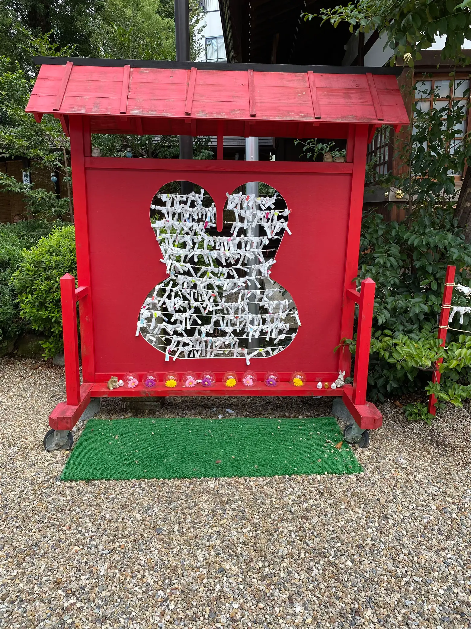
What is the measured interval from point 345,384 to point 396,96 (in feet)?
6.25

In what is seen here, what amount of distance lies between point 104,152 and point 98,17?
4.56 meters

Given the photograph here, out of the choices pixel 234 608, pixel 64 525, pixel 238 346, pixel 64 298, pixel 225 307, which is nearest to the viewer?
pixel 234 608

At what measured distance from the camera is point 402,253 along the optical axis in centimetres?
306

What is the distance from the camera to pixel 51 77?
2.36m

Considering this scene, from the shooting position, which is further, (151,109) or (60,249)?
(60,249)

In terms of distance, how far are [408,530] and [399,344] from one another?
1081mm

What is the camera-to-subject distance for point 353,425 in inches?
104

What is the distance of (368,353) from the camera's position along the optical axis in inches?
97.0

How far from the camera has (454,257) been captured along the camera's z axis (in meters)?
2.74

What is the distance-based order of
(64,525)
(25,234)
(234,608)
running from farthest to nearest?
(25,234), (64,525), (234,608)

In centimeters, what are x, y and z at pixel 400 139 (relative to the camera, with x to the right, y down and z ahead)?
(137, -145, 329)

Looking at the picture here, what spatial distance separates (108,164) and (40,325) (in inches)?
72.9

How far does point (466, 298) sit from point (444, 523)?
63.4 inches

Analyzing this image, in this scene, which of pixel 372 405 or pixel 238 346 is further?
pixel 238 346

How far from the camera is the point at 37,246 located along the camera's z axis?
15.9ft

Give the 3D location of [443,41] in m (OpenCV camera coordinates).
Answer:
(2.28, -3.00, 4.37)

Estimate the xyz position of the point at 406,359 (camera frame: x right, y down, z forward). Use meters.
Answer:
(1.08, 0.28, 2.51)

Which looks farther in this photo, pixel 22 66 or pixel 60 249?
pixel 22 66

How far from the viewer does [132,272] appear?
9.04ft

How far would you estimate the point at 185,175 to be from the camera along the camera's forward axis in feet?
8.65

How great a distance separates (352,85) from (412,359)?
1.73 m

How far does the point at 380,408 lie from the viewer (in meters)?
3.13
